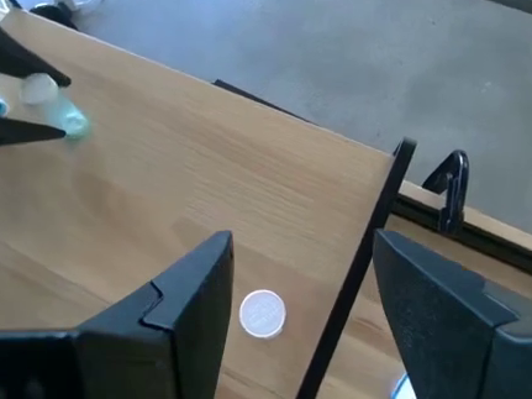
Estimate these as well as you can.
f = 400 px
would the white cap at (262, 310) be more than 37 mm across
Write 1 for yes and 0 for no. 0
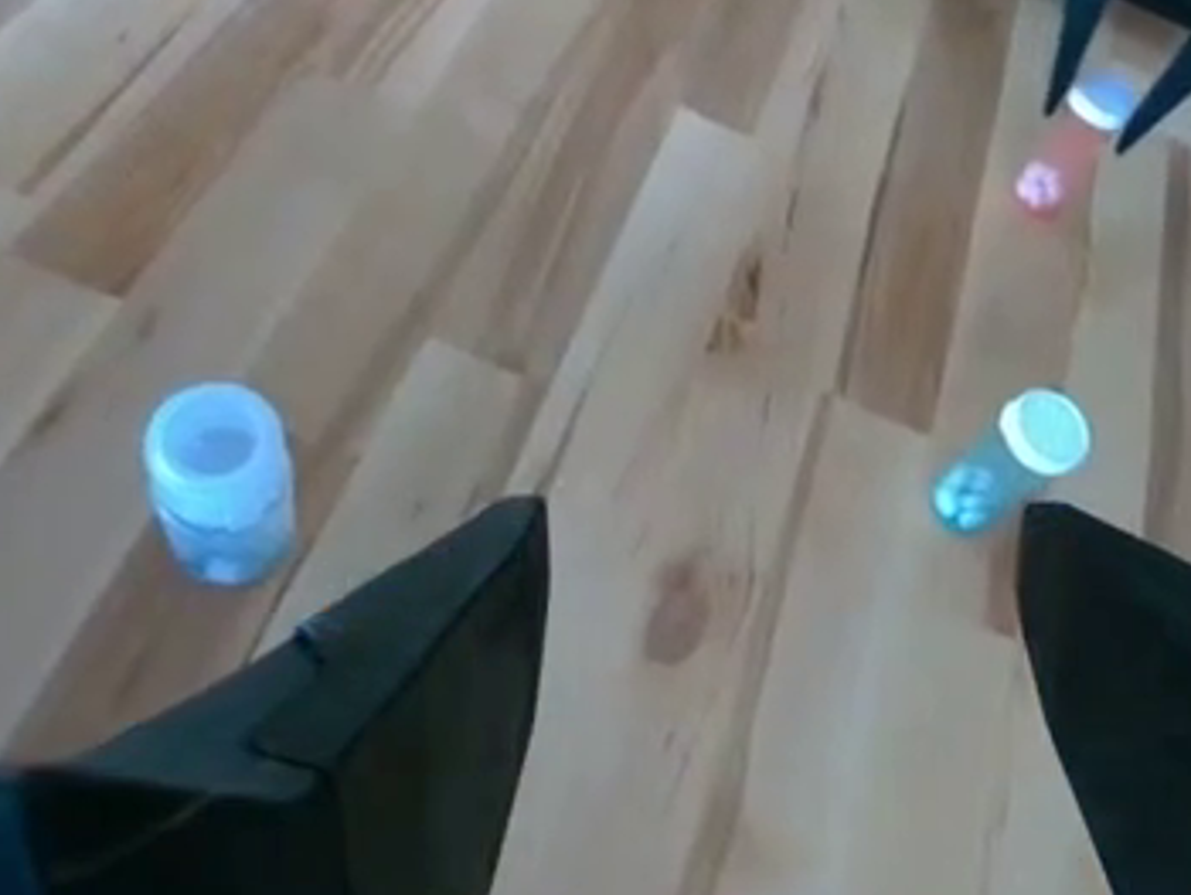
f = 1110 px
would the small white bottle at (216, 450) be more than 80 mm across
Write 1 for yes and 0 for no. 0
